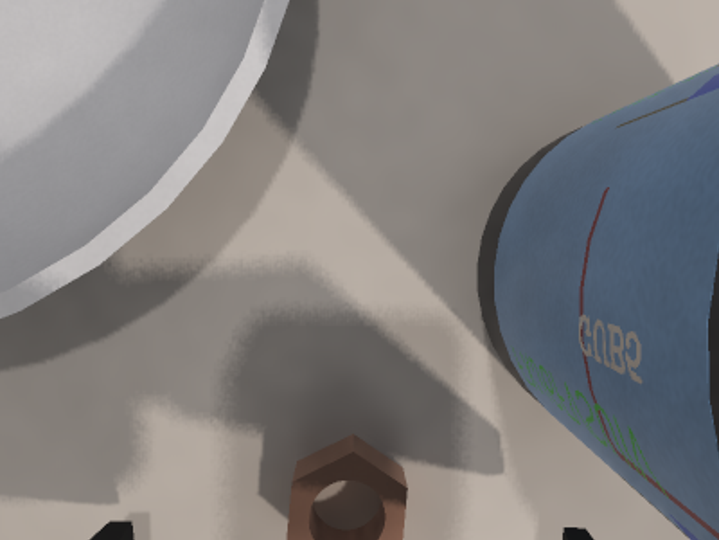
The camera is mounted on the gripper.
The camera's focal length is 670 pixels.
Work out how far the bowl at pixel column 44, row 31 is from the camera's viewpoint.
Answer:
It's about 11.5 centimeters away.
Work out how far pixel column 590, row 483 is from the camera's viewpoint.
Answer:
It's about 12.5 centimeters away.
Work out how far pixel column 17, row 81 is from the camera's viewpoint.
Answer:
It's about 11.6 centimeters away.
